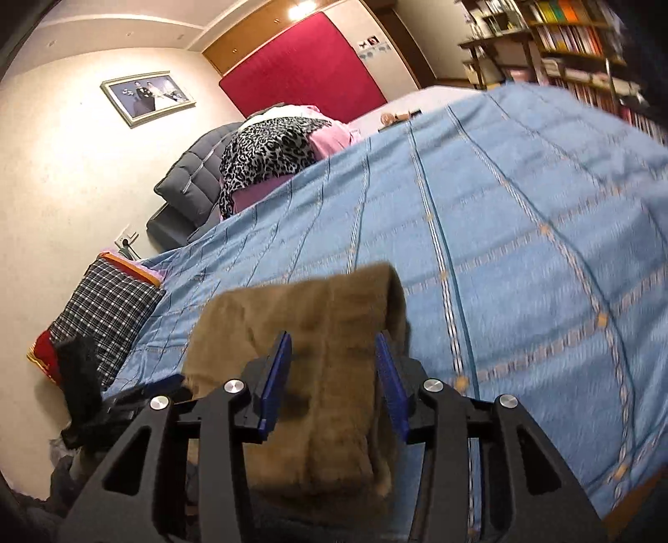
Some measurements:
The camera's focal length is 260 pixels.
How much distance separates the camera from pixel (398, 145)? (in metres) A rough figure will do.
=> Roughly 0.57m.
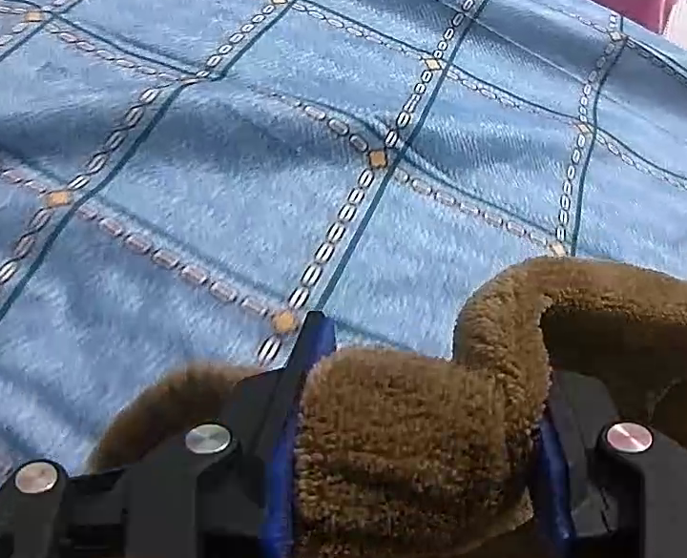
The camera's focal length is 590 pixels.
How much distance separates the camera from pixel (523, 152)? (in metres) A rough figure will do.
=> Roughly 0.39m.
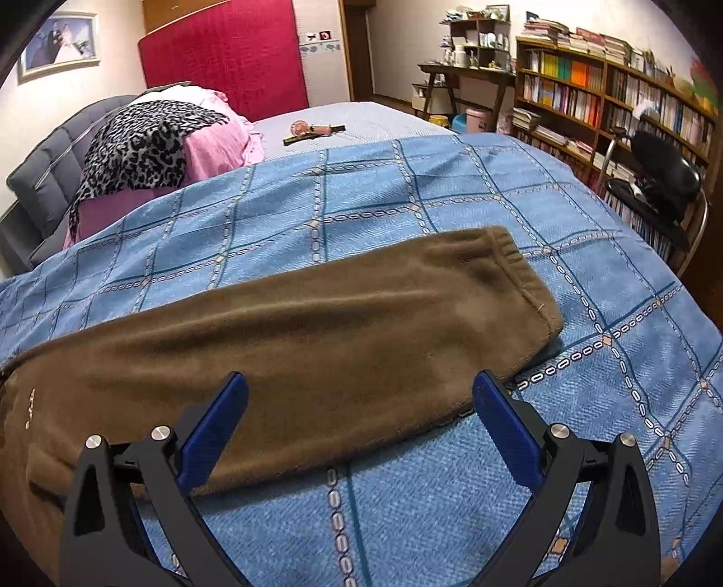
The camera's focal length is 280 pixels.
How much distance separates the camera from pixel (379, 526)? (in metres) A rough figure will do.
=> Roughly 0.12m.
